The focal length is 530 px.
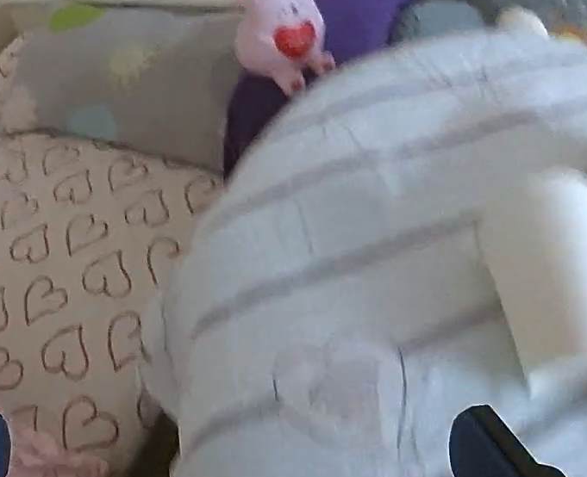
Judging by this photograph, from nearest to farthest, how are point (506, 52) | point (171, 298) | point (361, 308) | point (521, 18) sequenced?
point (361, 308), point (171, 298), point (506, 52), point (521, 18)

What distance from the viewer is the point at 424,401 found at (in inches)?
9.54

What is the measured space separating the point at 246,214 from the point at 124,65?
81.4 cm

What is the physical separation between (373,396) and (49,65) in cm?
110.0

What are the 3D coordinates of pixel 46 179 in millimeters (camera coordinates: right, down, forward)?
(-497, -124, 994)

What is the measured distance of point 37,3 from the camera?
48.91 inches

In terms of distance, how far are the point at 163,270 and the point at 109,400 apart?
233mm

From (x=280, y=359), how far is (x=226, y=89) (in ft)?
2.466

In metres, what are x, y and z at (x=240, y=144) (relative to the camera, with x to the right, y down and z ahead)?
(-0.069, -0.125, 0.693)

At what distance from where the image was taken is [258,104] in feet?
2.181

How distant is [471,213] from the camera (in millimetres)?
318

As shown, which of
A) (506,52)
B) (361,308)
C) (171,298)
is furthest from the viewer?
(506,52)

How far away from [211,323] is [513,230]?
0.163 meters

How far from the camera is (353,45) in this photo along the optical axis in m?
0.758

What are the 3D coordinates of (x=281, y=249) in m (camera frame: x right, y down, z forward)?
(-0.007, 0.006, 0.304)

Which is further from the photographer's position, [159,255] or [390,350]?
[159,255]

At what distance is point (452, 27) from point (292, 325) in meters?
0.742

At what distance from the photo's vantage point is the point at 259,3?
0.599 m

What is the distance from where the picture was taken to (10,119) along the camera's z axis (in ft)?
3.608

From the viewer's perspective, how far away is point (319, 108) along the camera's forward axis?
39.2cm

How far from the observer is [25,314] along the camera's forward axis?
0.792 metres
